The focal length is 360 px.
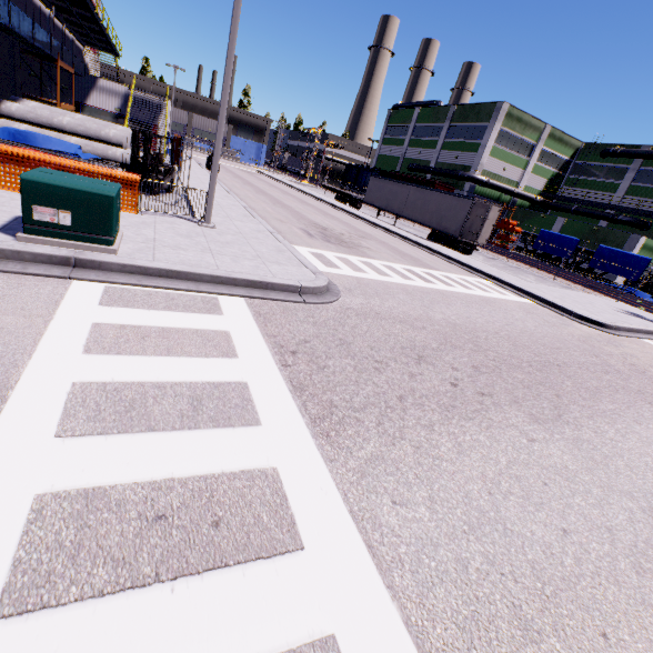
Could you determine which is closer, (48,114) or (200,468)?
(200,468)

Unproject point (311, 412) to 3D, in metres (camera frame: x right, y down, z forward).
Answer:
(-0.19, 1.05, 4.38)

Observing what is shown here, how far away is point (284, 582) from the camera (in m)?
2.53

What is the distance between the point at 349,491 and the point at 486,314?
9.48 metres

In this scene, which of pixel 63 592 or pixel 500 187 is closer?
pixel 63 592

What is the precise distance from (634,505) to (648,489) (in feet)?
2.20

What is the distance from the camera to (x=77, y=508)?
258 cm

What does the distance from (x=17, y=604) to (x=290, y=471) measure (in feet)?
6.67

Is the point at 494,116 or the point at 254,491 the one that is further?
the point at 494,116

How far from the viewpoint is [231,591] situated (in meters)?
2.39

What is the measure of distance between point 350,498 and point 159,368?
2.71 m

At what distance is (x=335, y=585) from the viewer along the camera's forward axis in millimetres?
2615

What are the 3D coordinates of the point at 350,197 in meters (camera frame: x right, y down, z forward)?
(2.66, -14.76, 40.29)

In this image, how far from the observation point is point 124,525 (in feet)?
8.43

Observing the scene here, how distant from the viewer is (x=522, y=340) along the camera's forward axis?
980 cm

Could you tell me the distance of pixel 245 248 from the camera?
383 inches

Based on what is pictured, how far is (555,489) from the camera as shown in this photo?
14.3 ft

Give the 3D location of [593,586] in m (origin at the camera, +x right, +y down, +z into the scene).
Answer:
(2.37, 2.31, 3.24)

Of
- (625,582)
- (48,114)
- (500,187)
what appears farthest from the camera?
(500,187)

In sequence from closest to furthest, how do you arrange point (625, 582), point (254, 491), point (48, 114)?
1. point (254, 491)
2. point (625, 582)
3. point (48, 114)

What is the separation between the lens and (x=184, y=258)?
7.56m

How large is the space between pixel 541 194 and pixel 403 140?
22.0 metres

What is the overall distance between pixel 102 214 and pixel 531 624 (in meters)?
7.92
